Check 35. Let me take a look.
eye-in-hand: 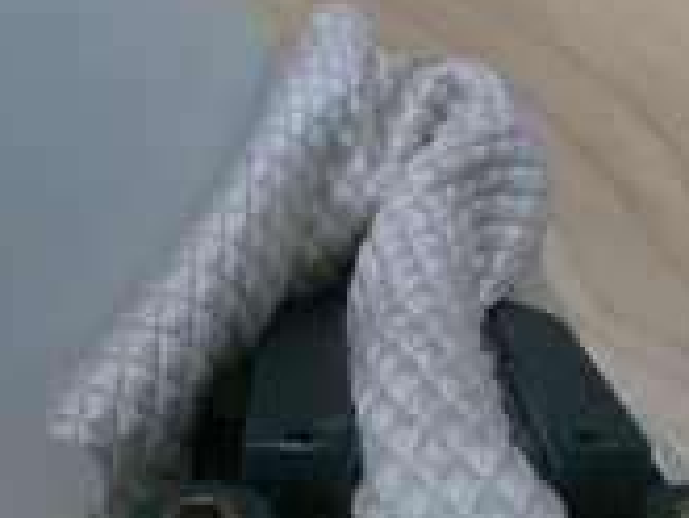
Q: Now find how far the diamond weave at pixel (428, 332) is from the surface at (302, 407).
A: About 1.4 cm
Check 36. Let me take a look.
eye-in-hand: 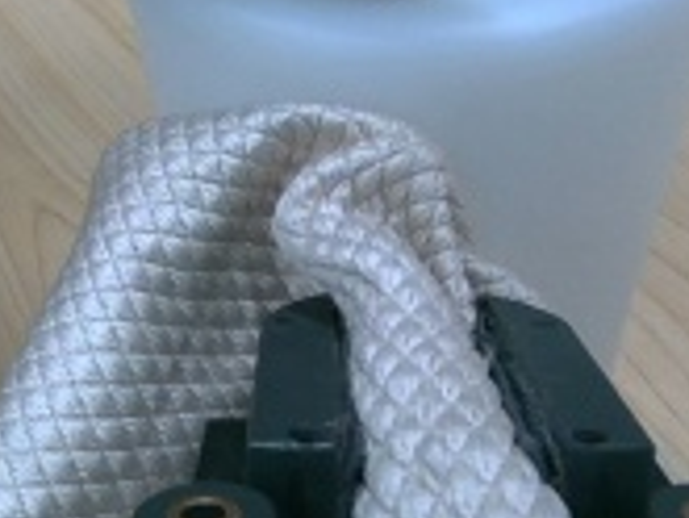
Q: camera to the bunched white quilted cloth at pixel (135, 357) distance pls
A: About 9.4 cm
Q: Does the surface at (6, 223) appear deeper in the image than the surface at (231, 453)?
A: Yes
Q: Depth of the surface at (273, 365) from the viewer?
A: About 8.6 cm
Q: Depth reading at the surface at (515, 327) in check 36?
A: About 9.4 cm
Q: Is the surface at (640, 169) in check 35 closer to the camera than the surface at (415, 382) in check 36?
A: No
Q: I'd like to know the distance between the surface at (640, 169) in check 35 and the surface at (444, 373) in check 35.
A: About 10.4 cm
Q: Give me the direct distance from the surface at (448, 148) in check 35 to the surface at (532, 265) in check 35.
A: About 2.1 cm
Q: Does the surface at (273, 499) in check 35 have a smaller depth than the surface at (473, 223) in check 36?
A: Yes
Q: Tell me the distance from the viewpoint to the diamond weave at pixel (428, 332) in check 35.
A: About 8.7 cm
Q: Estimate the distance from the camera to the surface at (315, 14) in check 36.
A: About 10.6 cm
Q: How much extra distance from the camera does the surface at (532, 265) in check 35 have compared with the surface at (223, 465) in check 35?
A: About 2.5 cm
